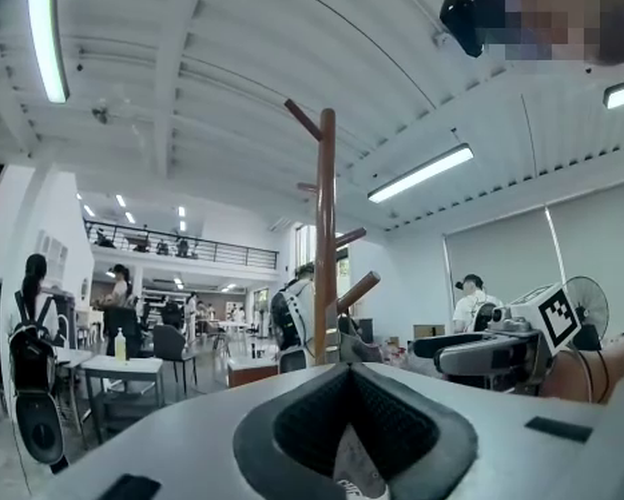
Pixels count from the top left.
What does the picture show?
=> A wooden coat rack stands in a bright, white workshop-like room, with people, tables and robotic gripper equipment around it.
More than 2 m between the camera and the spot at pixel x=376, y=306? Reply YES or NO.
=> YES
For this image, determine the depth of the coat rack seen at x=324, y=230. Use m. Roughly is fine. Number only.
=> 0.3
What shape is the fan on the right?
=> Round.
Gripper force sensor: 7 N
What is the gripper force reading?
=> The gripper force sensor reads 7 N.
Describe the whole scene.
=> This is a large indoor space with a white ceiling, long bright lights and an upper level with a railing. A brown wooden rack with angled pegs stands in the middle, with several people, tables and chairs around the room. In the foreground are a grey surface with a dark-rimmed opening and, to the right, a gripper with a black-and-white marker.
